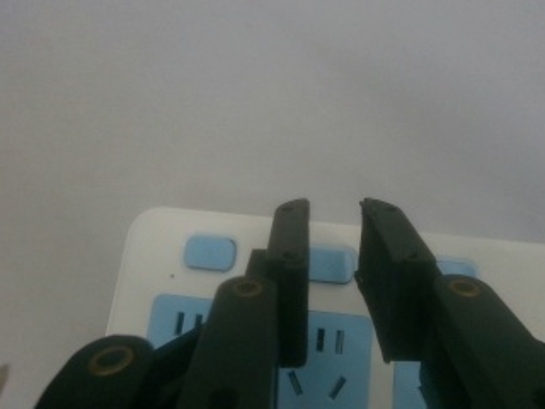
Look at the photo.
Input: Let me check the distance from the spot at pixel column 326, row 389 to the spot at pixel column 120, row 164. (in inches) Format: JSON
Output: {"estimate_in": 5.2}
Input: Locate a power strip with one point. Format: JSON
Output: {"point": [523, 275]}
